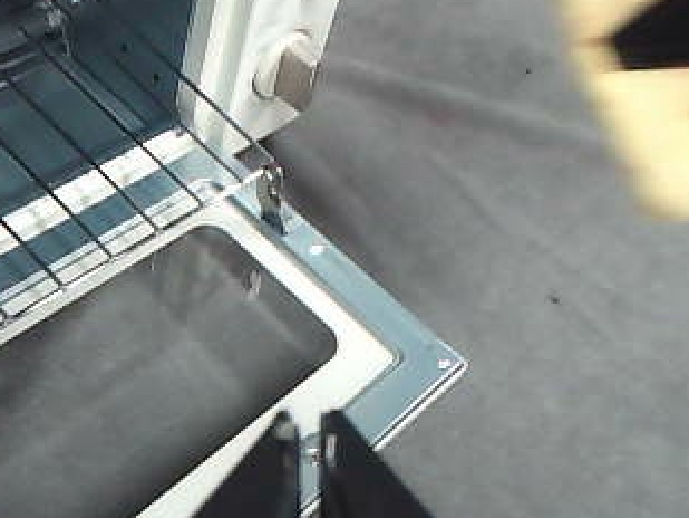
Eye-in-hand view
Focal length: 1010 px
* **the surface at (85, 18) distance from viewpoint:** 47.1cm
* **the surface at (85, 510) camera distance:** 40.0cm
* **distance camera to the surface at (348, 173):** 55.6cm
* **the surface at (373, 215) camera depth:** 54.1cm
